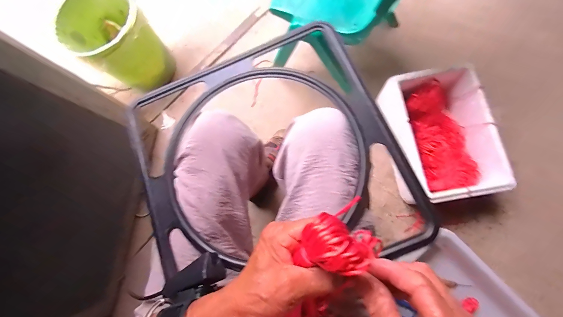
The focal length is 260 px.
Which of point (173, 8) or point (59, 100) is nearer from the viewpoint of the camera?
point (59, 100)

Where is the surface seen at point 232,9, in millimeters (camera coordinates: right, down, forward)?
(-199, -604, 1037)

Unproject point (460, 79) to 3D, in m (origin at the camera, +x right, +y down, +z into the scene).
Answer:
(0.490, -0.215, 0.698)

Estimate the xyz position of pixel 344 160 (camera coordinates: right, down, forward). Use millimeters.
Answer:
(75, 2, 303)

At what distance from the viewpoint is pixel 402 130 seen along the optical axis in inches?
25.92

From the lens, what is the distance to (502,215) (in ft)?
2.31

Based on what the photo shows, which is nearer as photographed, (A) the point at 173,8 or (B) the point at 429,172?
(B) the point at 429,172

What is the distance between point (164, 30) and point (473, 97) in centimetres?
96.7

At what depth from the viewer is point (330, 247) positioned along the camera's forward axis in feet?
0.57

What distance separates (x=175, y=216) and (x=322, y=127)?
0.22 meters

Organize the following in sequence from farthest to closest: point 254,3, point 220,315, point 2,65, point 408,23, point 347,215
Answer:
point 254,3 > point 408,23 > point 2,65 > point 347,215 > point 220,315

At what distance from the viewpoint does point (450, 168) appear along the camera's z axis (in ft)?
2.26

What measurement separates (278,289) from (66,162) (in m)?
0.81

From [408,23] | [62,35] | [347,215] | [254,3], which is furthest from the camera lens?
[254,3]

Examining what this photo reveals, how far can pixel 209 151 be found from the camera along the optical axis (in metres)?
0.33

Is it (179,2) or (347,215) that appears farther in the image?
(179,2)

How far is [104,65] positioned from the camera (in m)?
0.70

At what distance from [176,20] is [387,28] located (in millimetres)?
724

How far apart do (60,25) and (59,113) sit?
0.30m

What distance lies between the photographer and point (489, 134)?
25.12 inches

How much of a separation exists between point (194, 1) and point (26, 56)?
595 mm

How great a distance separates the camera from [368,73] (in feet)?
2.73

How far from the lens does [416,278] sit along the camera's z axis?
192mm
